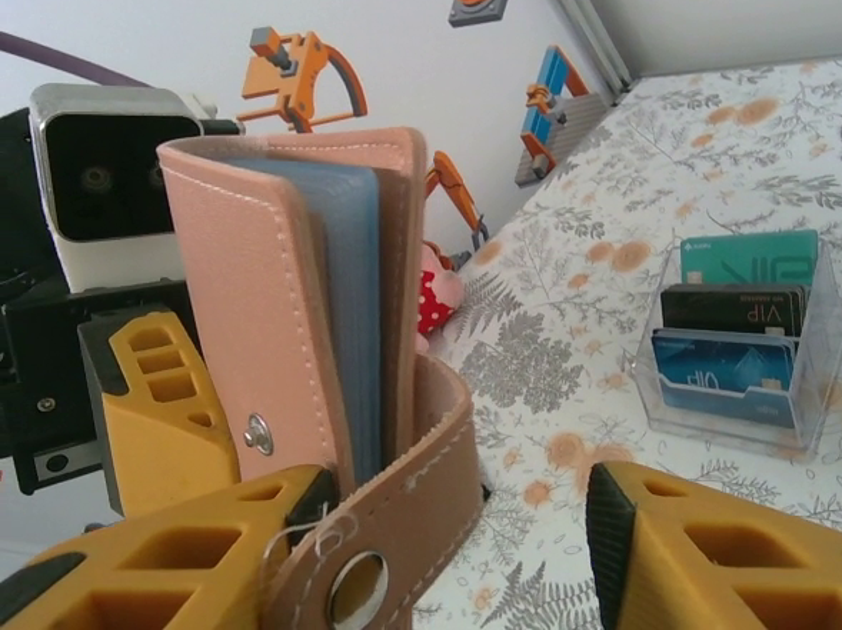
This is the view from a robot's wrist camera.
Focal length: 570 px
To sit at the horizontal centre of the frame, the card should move left.
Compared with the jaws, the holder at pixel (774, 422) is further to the right in the image.
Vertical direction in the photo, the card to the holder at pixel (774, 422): down.
